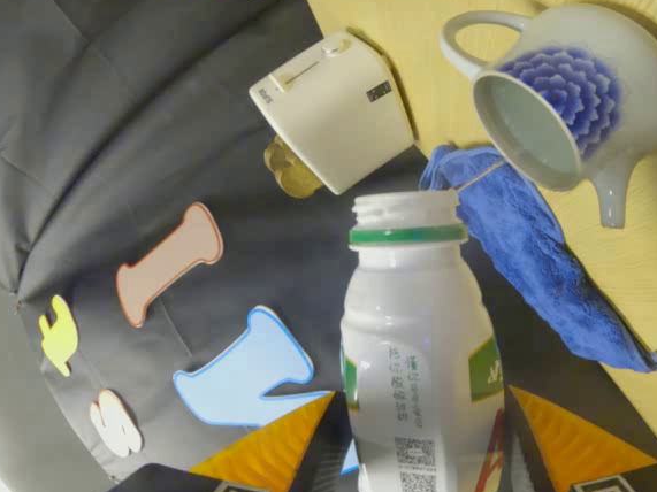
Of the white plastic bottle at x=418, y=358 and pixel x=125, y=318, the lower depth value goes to the white plastic bottle at x=418, y=358.
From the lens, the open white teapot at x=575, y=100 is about eight centimetres away.
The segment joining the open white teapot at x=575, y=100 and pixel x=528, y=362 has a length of fifty-two centimetres.
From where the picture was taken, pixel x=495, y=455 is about ten centimetres away.
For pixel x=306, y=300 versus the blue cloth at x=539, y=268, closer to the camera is the blue cloth at x=539, y=268.
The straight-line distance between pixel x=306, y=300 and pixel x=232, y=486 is fifty-one centimetres.
